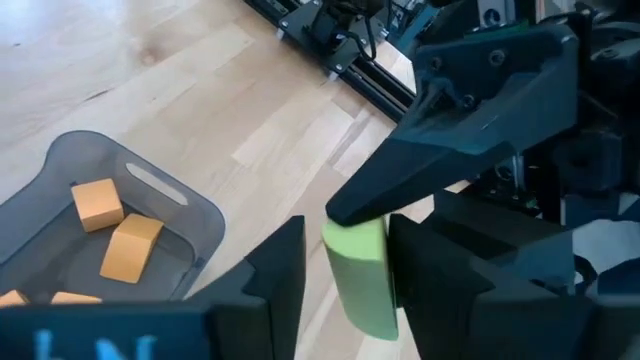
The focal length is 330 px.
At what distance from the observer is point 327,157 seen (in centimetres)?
44.3

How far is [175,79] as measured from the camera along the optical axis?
0.397m

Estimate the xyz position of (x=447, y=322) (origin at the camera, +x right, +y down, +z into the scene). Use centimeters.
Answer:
(2.8, 3.1, 7.0)

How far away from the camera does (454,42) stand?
11.7 centimetres

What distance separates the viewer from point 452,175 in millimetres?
96

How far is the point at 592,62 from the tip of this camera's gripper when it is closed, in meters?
0.102

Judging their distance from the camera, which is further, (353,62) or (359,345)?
(353,62)

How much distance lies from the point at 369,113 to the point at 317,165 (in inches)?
6.16

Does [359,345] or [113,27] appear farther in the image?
[113,27]

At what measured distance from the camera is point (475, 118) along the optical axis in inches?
3.78

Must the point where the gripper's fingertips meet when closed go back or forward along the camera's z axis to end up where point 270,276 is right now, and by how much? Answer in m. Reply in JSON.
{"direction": "back", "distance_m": 0.044}

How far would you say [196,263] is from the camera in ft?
1.006

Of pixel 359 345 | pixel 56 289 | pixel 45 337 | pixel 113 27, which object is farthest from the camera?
pixel 113 27

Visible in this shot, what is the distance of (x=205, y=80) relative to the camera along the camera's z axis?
416mm

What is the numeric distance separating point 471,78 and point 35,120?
377 millimetres

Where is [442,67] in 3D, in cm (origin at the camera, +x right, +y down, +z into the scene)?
(4.6, -4.2, 12.0)

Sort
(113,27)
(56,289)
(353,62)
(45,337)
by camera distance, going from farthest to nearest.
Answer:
(353,62) > (113,27) > (56,289) > (45,337)

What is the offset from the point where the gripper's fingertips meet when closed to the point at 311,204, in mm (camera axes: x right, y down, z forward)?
(-19, 11, 288)

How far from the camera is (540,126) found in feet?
0.316

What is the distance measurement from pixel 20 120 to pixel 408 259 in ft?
1.240

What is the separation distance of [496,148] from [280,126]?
36.0 centimetres

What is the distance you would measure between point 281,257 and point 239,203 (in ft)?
0.967

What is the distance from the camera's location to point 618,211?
0.120m

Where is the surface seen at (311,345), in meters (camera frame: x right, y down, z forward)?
(-0.007, 0.164, 0.320)

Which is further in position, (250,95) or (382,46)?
(382,46)

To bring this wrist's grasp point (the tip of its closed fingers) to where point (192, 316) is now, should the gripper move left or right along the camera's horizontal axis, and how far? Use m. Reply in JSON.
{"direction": "left", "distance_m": 0.024}
